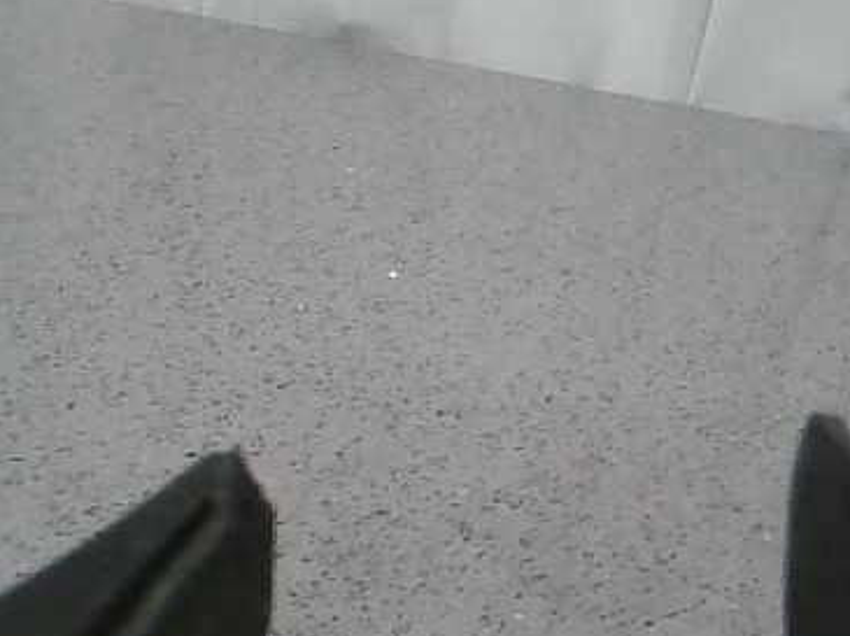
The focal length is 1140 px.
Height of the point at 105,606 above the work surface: 7.6 in.
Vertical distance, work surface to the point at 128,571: 7.6 in.
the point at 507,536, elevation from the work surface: 0.0 in.
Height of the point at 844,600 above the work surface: 7.4 in.
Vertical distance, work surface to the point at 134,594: 7.5 in.
